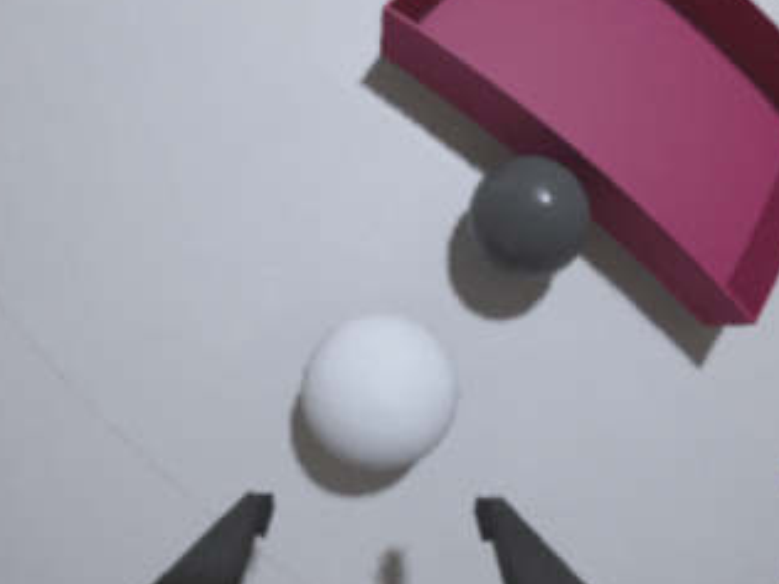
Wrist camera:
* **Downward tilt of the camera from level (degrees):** 85
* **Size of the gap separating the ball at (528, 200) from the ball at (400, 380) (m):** 0.041
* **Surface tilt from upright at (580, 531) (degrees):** 90
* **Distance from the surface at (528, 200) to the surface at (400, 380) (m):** 0.088
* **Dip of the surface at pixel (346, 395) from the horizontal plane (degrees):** 25
